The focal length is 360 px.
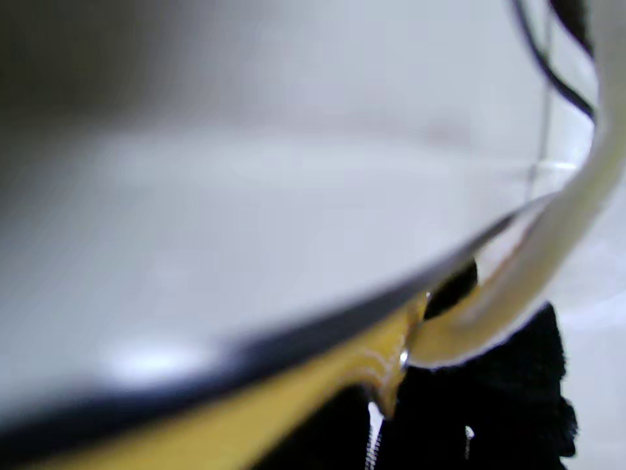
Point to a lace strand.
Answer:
[585, 215]

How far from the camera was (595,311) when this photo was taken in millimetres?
316

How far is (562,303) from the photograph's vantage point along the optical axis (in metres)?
0.332

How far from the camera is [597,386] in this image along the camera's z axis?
1.034 feet

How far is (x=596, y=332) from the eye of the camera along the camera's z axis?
1.034 feet

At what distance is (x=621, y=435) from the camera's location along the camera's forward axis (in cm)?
30.3

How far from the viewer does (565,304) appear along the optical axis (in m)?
0.331

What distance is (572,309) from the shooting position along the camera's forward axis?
327mm

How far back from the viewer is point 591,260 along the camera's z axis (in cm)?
31.6
